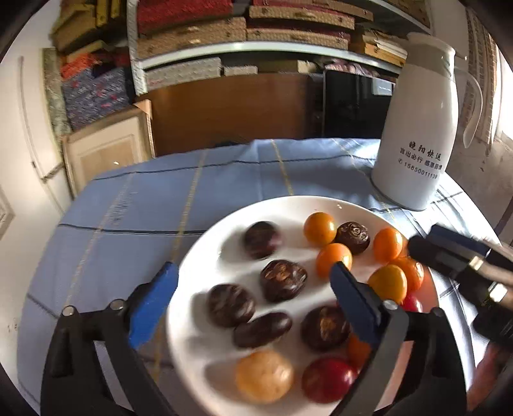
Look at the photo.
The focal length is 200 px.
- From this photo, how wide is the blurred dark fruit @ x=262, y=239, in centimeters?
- 4.0 centimeters
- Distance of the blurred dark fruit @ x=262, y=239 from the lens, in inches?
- 7.5 inches
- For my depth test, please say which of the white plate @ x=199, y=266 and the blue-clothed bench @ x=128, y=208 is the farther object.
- the blue-clothed bench
